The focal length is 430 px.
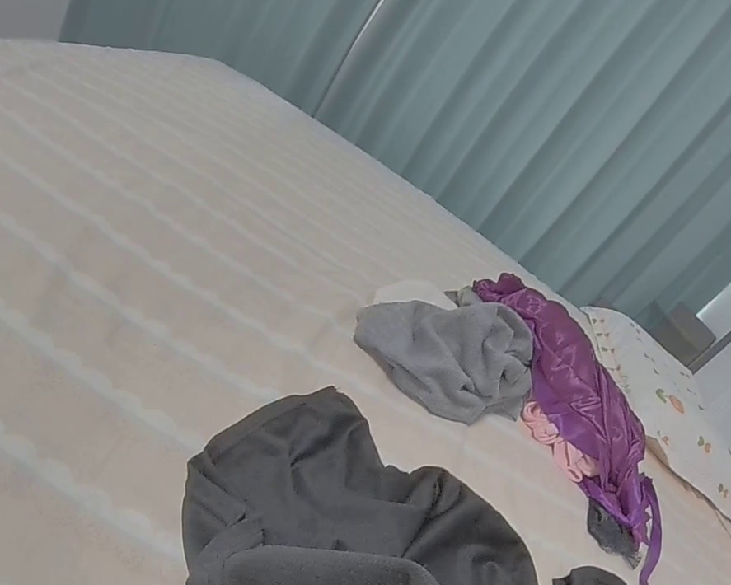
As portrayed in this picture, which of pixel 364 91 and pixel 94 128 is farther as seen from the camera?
pixel 364 91

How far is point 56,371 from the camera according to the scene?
27.0cm

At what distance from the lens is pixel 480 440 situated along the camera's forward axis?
17.79 inches

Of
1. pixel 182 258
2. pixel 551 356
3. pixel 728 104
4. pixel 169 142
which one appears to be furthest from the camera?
pixel 728 104

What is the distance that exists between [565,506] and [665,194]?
1.433 metres

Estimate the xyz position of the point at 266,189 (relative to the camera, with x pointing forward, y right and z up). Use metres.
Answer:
(0.703, -0.159, 0.168)

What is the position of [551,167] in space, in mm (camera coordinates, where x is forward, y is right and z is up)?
(1482, 656, 479)

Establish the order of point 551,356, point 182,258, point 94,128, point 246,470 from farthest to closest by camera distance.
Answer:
point 94,128 > point 551,356 > point 182,258 > point 246,470

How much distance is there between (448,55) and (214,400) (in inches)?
60.67

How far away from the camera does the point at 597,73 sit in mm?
1326

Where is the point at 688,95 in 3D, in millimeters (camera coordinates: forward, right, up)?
(1233, 1081, 765)

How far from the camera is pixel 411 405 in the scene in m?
0.437

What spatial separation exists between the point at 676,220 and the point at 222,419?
1.718 meters

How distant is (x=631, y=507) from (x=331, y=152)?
1042mm

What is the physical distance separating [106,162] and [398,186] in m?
0.825

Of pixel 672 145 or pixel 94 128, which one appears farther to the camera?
pixel 672 145

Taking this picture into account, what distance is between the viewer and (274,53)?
1.656m

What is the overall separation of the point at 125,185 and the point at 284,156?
432 mm

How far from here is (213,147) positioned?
2.433 feet

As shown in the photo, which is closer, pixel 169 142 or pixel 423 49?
pixel 169 142

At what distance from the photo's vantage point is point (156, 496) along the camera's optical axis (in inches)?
9.26

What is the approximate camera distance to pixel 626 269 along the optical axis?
152.7cm

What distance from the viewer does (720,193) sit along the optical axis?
1.299 m
